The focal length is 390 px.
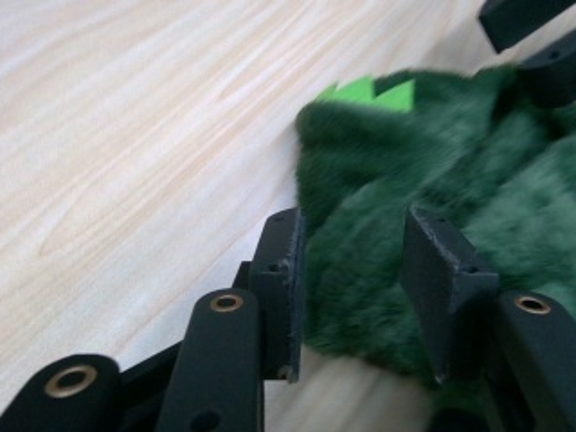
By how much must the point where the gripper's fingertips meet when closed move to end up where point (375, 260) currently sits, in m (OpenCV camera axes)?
(0.009, 0.006, 0.010)

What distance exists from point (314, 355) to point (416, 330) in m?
0.039

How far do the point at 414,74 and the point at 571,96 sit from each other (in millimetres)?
56

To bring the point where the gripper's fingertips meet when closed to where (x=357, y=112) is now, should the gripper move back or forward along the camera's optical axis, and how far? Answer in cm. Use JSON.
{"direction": "forward", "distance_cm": 3.1}

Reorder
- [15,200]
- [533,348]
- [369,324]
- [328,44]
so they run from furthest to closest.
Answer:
[328,44] → [15,200] → [369,324] → [533,348]

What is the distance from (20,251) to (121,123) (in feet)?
0.224

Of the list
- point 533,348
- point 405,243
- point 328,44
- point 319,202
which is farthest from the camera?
point 328,44

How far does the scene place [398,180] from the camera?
0.416ft

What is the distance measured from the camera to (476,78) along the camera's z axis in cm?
14.7

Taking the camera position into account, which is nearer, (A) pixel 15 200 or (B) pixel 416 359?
(B) pixel 416 359

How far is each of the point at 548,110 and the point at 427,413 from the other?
0.385ft

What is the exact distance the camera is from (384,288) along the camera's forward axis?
0.119 meters

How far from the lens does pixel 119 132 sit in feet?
0.602

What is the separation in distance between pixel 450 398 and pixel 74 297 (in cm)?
13.4

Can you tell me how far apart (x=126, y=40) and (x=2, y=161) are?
0.287 feet

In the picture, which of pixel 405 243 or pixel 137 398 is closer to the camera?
pixel 137 398

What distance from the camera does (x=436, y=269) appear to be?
0.254 ft

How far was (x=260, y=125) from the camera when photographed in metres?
0.183

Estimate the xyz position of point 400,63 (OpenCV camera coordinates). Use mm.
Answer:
(60, -80, 202)

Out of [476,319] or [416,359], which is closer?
[476,319]

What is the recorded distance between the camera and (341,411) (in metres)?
0.124

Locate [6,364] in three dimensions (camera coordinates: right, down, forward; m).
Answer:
(-0.092, 0.049, 0.136)

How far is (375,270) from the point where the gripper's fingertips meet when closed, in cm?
1.6

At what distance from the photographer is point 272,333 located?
0.252ft

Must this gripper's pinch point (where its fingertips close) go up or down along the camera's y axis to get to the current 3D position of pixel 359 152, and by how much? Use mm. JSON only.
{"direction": "up", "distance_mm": 30}

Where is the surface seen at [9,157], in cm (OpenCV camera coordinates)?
(-12.0, -2.5, 17.8)

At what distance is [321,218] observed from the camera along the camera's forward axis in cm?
14.0
